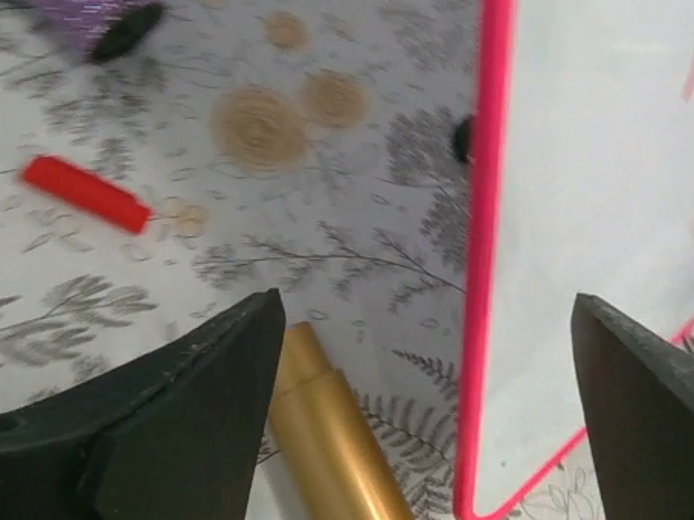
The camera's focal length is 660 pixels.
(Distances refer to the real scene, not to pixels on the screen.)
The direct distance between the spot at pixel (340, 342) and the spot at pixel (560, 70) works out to 6in.
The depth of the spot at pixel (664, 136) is 8in.
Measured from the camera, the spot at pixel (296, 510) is 9in away.
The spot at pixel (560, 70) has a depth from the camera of 6in.
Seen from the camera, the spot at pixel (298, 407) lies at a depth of 9in.
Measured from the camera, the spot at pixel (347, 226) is 11in away.
